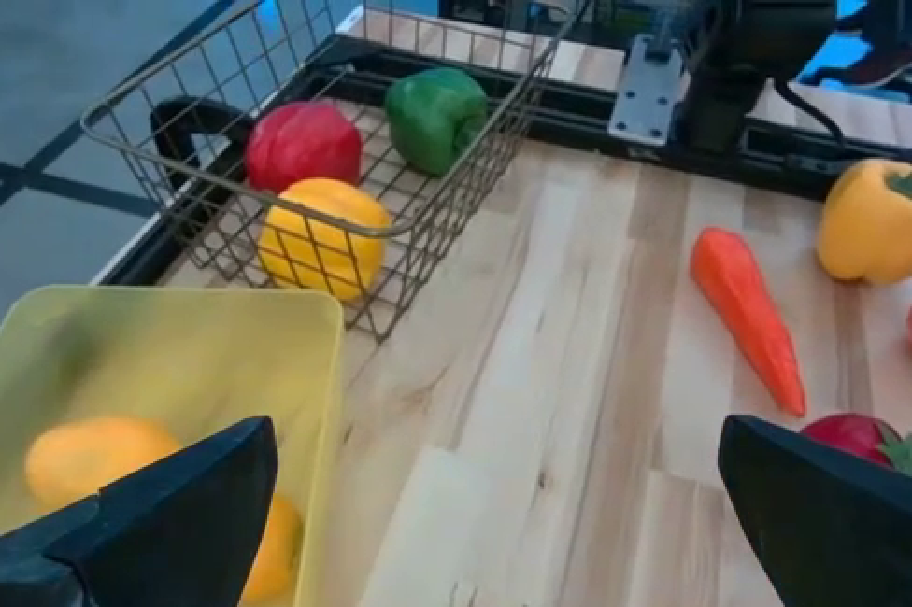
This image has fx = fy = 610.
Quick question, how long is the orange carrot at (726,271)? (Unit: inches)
5.0
